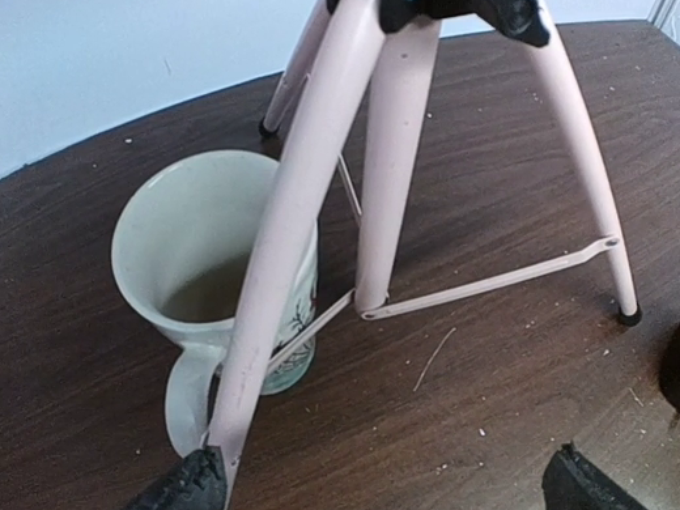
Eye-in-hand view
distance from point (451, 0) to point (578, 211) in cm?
Roughly 33.9 centimetres in a straight line.
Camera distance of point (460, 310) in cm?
31.3 centimetres.
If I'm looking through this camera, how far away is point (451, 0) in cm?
The camera is 8.5 centimetres from point (451, 0).
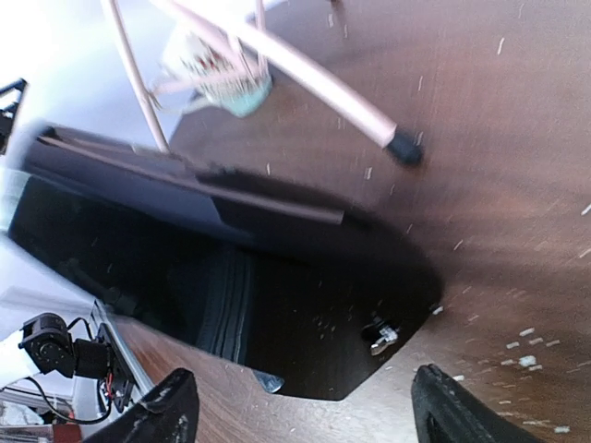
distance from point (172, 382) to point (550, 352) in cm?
Roughly 17.3 centimetres in a straight line.
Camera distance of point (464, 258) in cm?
16.9 centimetres.
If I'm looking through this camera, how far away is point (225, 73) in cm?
The camera is 34.3 centimetres from point (225, 73).
